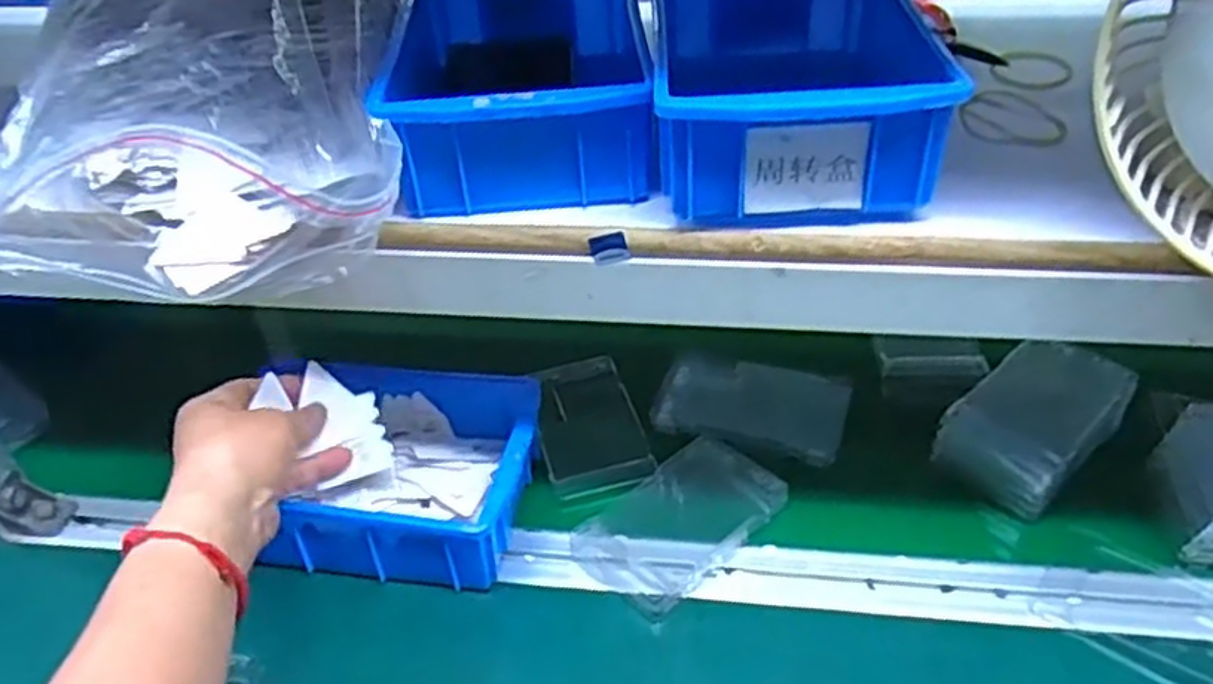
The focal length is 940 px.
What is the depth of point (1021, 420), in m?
0.587
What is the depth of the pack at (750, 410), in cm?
66.6
